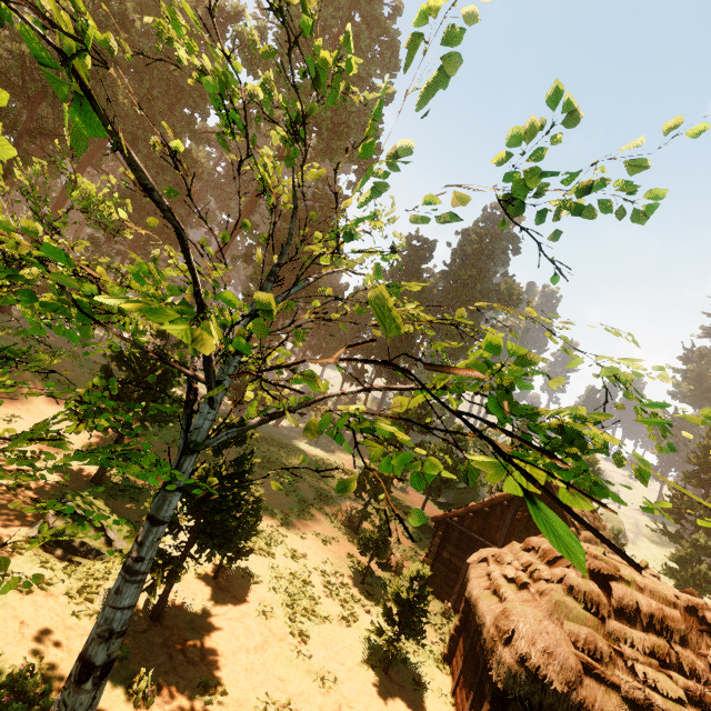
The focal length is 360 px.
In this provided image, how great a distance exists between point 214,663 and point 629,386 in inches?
479

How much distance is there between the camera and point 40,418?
20.0m

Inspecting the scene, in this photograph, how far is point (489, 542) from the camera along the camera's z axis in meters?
17.8

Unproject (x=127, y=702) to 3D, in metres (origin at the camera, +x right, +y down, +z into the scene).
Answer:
(-4.99, 7.59, 7.77)

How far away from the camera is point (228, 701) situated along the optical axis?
8.91 meters

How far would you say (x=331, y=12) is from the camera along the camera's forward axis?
31.4 meters

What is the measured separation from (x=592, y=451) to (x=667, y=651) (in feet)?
29.5

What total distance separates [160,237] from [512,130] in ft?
140

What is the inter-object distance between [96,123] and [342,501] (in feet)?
94.2

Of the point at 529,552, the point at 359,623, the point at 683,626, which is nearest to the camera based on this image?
the point at 683,626

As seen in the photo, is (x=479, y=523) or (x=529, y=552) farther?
(x=479, y=523)

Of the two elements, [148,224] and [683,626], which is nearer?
[148,224]

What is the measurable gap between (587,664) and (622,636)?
1406 millimetres

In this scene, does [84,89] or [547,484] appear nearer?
[84,89]

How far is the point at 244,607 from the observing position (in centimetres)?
1233

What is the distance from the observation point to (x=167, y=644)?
9688mm

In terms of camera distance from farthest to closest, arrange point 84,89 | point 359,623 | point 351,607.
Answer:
point 351,607, point 359,623, point 84,89

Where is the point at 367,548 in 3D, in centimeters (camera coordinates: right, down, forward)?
(56, 930, 1716)

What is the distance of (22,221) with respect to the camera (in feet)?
15.4

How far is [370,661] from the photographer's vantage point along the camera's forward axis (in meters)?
12.2

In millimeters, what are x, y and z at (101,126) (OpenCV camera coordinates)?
(-2342, -2116, 3279)

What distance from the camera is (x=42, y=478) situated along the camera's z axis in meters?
3.96

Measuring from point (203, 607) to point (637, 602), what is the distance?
12641 mm
